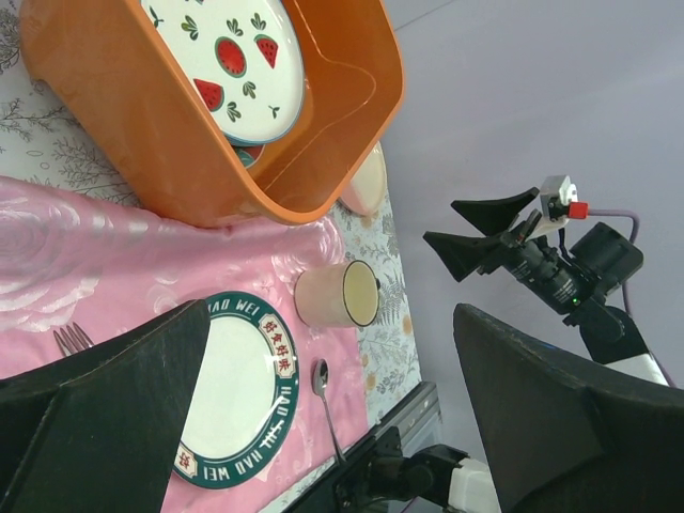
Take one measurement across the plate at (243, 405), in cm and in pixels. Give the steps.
Actual size ≈ 19.9 cm
Edges: (224, 488), (262, 299)
Apparent size = √((262 − 224)² + (488 − 299)²) = 193 px
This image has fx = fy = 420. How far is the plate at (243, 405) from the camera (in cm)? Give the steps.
Depth = focal length × actual size / apparent size = 420 × 19.9 / 193 = 43.3 cm
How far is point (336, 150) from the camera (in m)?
0.482
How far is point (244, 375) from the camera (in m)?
0.474
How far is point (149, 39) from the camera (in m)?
0.246
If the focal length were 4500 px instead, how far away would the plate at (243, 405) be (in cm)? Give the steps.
Depth = focal length × actual size / apparent size = 4500 × 19.9 / 193 = 464.0 cm
